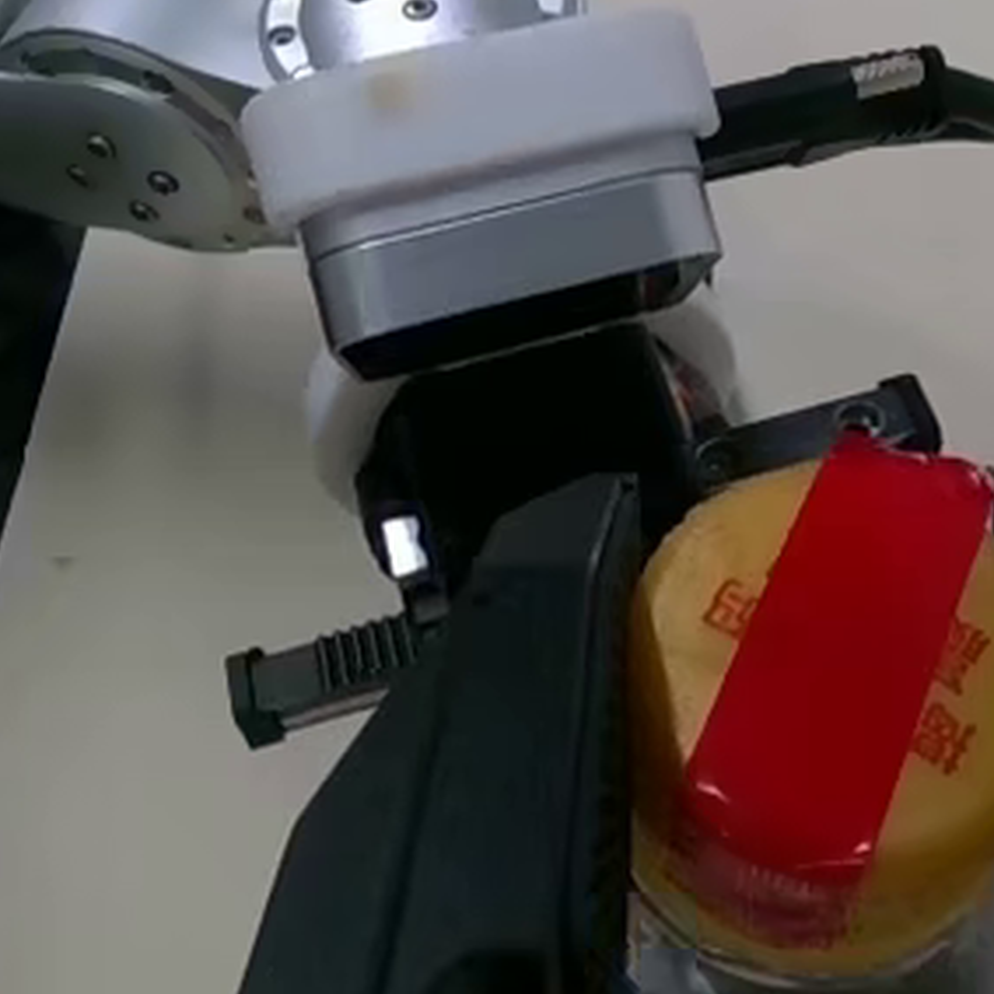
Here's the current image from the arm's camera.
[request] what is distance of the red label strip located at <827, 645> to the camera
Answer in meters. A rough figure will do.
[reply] 0.08m.
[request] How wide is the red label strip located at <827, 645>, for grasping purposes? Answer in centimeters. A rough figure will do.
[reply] 1cm.
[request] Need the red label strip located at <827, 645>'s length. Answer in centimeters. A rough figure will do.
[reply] 3cm.
